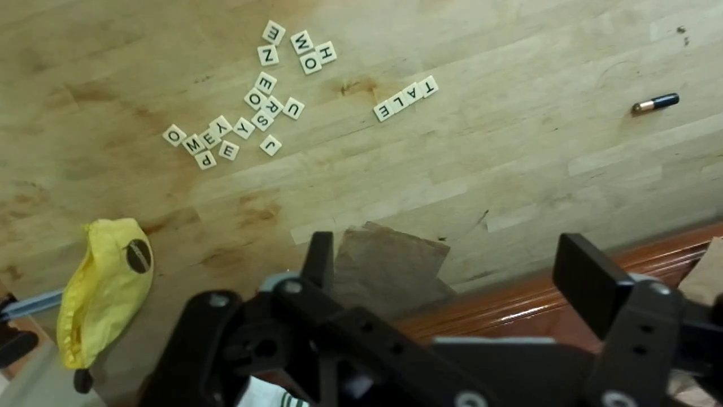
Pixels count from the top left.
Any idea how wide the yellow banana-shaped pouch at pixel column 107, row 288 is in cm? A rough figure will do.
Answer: about 9 cm
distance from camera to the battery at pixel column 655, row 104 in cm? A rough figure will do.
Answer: about 50 cm
